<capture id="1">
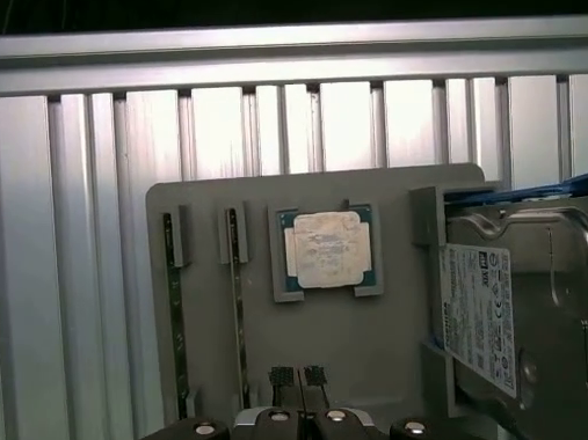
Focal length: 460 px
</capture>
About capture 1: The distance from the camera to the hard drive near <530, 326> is 17.4 centimeters.
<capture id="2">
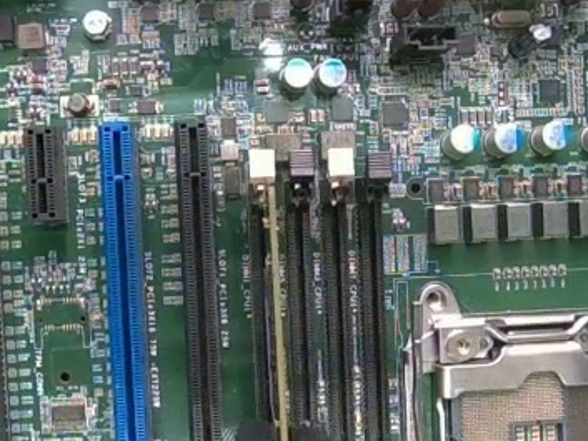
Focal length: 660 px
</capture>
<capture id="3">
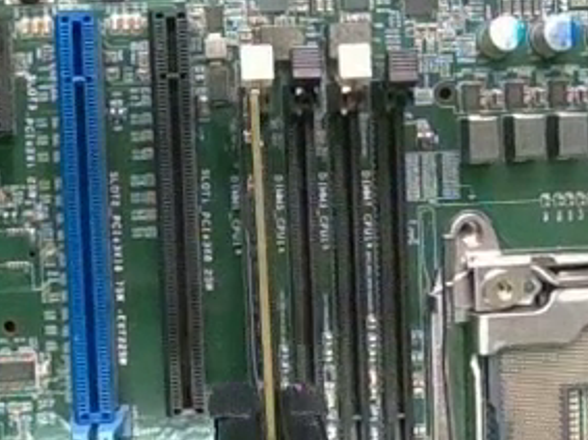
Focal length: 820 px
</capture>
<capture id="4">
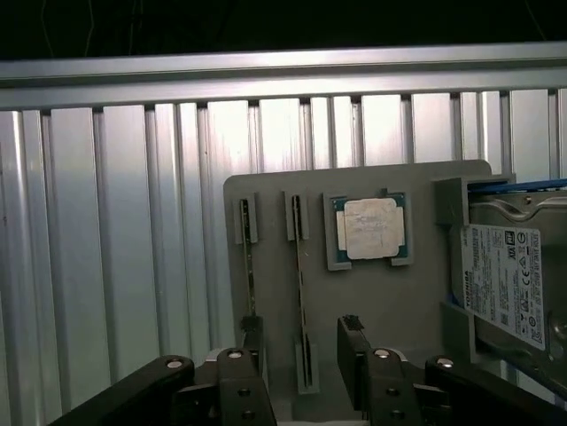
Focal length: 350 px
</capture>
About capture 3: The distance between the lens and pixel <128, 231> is 18.7 centimeters.
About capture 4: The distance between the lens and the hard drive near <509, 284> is 19.5 centimeters.
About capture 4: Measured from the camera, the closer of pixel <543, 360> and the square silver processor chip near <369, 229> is pixel <543, 360>.
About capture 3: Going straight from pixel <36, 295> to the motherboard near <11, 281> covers 0.7 centimeters.
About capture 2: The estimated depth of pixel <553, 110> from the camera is 19.7 centimeters.
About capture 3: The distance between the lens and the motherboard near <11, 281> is 18.5 centimeters.
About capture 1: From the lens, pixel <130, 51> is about 27.7 centimeters away.
